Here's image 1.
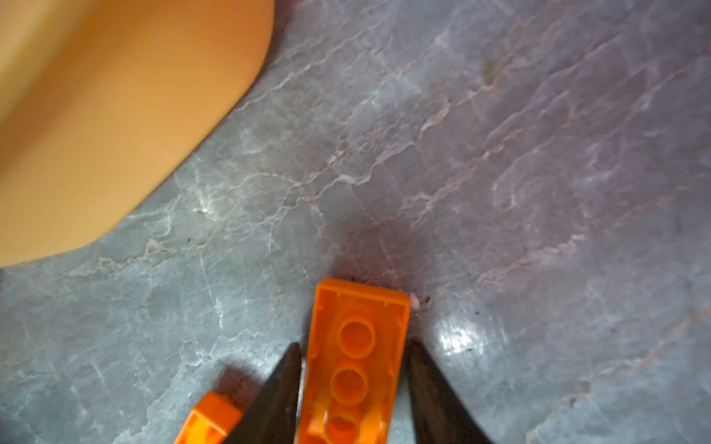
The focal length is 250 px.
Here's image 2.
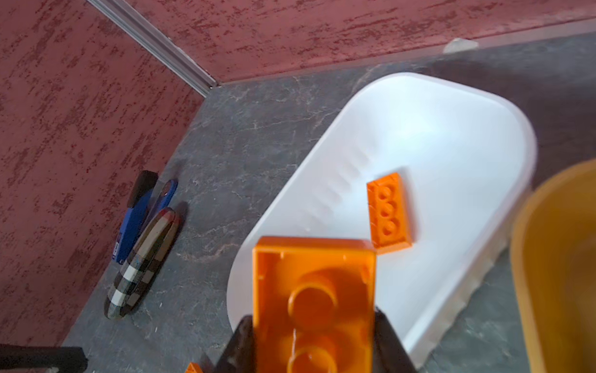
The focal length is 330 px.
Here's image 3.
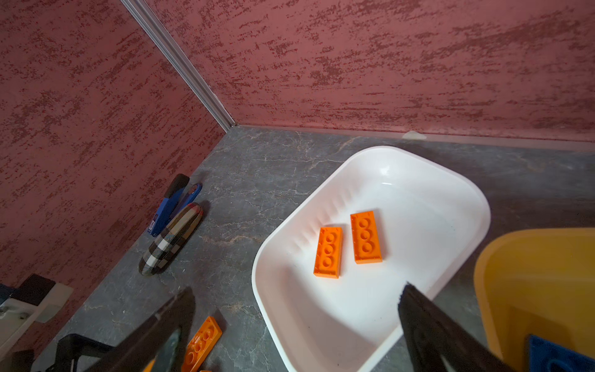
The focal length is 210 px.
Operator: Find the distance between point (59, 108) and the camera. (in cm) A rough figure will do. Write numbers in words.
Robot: Forty-four centimetres.
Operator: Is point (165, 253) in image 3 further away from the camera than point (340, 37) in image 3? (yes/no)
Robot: Yes.
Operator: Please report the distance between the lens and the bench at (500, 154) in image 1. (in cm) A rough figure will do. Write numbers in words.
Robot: Nine centimetres.
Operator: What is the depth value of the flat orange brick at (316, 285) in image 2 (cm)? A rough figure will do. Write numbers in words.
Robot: Eight centimetres.
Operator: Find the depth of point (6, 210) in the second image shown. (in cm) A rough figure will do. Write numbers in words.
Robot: Fifty-seven centimetres.
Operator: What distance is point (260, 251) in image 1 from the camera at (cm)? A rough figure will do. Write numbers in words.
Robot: Ten centimetres.
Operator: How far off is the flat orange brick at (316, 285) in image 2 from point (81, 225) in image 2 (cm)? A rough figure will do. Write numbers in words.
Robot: Seventy-one centimetres.
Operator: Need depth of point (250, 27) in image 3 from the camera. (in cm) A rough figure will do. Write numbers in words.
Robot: Thirty-nine centimetres.
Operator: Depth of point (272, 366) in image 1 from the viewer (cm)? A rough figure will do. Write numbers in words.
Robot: Ten centimetres.
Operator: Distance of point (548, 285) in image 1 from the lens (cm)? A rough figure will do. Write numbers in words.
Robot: Nine centimetres.
